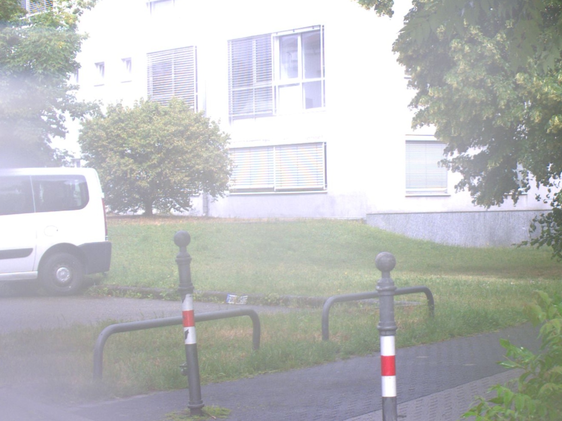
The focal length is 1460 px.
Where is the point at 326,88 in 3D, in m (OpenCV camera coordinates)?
(1.27, -3.40, 41.02)

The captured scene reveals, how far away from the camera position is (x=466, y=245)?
34.4 meters

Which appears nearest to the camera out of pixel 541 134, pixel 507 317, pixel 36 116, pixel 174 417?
pixel 174 417

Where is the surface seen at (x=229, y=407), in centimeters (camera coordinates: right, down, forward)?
(-32, 122, 919)

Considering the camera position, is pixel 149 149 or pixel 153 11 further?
pixel 153 11

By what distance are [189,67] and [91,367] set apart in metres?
34.1

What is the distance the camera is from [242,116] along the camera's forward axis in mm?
42061

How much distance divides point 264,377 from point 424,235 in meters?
27.4

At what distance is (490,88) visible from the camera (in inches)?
826

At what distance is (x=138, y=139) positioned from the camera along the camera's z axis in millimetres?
37085

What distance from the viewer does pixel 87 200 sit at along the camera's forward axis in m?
22.3

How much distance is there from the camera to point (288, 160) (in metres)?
40.3

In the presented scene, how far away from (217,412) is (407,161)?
95.8ft

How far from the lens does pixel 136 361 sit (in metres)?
11.3

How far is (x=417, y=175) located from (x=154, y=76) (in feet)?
37.7

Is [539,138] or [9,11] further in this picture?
[9,11]

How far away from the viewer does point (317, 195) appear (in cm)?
3936

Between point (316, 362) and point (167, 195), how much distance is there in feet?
89.1

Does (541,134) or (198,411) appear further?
(541,134)

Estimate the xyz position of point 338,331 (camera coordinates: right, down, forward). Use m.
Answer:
(0.49, 1.03, 12.53)

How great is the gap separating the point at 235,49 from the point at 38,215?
69.6ft

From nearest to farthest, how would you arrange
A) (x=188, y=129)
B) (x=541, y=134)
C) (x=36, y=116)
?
(x=541, y=134), (x=36, y=116), (x=188, y=129)

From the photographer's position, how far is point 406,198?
37.7 m
